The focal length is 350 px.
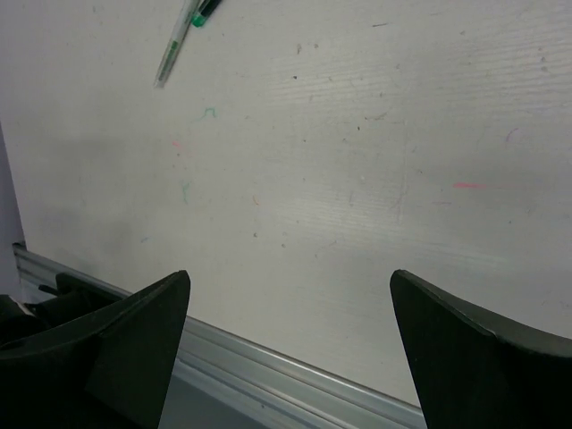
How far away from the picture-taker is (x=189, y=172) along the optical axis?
36.0 centimetres

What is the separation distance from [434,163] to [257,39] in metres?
0.171

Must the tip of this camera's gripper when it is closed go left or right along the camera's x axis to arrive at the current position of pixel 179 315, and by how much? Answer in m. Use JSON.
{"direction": "left", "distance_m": 0.042}

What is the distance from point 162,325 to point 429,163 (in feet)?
0.610

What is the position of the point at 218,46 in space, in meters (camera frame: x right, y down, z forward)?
(-0.065, -0.151, 0.305)

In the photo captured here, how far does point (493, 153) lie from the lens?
0.672 ft

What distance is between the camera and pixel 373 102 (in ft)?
0.785

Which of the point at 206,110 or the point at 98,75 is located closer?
the point at 206,110

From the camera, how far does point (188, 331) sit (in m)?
0.418

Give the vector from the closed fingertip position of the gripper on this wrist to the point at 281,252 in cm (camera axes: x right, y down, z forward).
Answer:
(-0.9, 1.1, 16.3)

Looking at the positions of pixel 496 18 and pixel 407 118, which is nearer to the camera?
pixel 496 18

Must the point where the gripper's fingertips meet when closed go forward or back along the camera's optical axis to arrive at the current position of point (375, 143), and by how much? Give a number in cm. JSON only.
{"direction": "forward", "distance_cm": 9.5}

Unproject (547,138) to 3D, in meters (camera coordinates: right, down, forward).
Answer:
(0.138, -0.045, 0.189)

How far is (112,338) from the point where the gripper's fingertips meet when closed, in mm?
78

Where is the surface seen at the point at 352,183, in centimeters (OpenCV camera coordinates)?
(4.4, -2.7, 26.1)

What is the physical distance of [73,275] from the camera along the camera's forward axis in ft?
1.849

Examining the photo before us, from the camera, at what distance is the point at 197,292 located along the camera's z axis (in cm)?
39.4

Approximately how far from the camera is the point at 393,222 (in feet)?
0.816

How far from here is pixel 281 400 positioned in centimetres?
34.8

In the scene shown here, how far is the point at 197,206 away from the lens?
1.194 feet

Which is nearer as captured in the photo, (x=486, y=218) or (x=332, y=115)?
(x=486, y=218)

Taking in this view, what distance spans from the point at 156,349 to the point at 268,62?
0.238 metres

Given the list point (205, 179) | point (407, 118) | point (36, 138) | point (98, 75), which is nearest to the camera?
point (407, 118)

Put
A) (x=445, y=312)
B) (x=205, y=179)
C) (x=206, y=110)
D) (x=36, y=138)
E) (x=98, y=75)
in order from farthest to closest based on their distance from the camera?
(x=36, y=138), (x=98, y=75), (x=205, y=179), (x=206, y=110), (x=445, y=312)

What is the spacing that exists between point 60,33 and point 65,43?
0.016m

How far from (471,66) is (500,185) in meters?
0.071

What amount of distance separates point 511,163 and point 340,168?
11.0 cm
